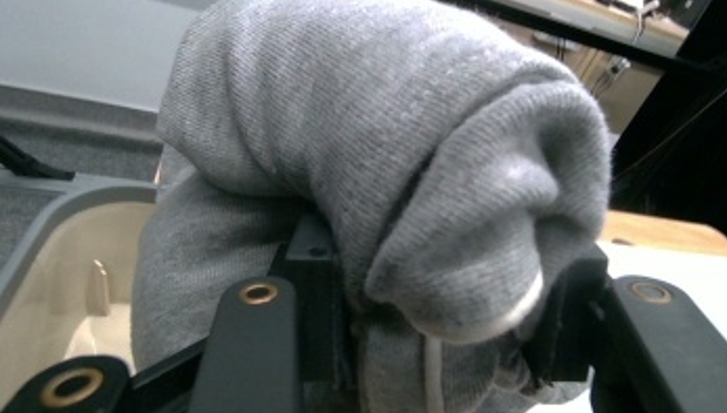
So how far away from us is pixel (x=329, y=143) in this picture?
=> approx. 7 centimetres
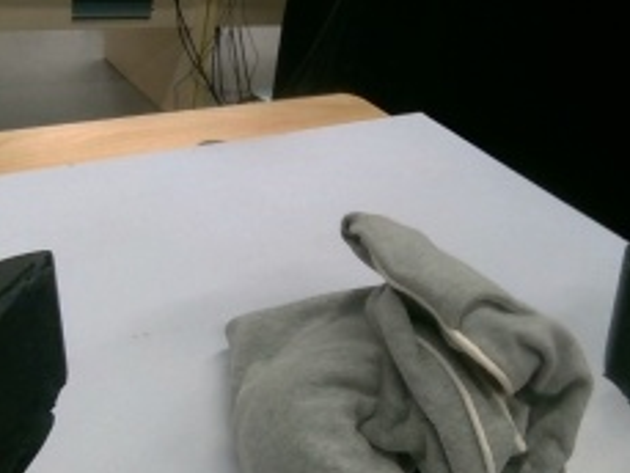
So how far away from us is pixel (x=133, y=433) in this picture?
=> approx. 26 centimetres
